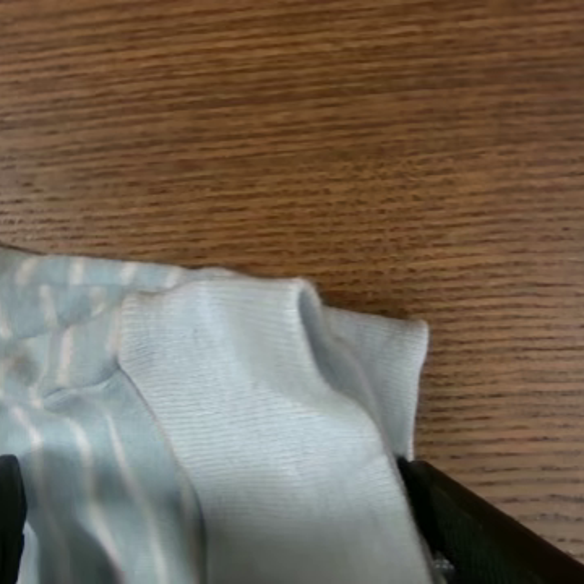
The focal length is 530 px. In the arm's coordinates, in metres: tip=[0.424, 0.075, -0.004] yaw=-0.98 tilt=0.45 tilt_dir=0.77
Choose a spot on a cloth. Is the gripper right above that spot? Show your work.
Cloth: pixel (195, 399)
Going straight down, the gripper lands at: (220, 480)
Error right in the image ≈ -0.004 m
Error up in the image ≈ 0.015 m
Image right, in the arm's axes = (cos(yaw), sin(yaw)) = (cos(-0.98), sin(-0.98)) = (0.557, -0.830)
Image up, in the arm's axes = (-sin(yaw), cos(yaw)) = (0.830, 0.557)
Move = error right × image right + error up × image up = -0.004 × (0.557, -0.830) + 0.015 × (0.830, 0.557) = (0.010, 0.012) m
Target = tip + move = (0.424, 0.075) + (0.010, 0.012) = (0.434, 0.087) m
Length of the move = √(0.010² + 0.012²) = 0.016 m
Lined up (within 0.02 m)? 0.016 < 0.02, so yes
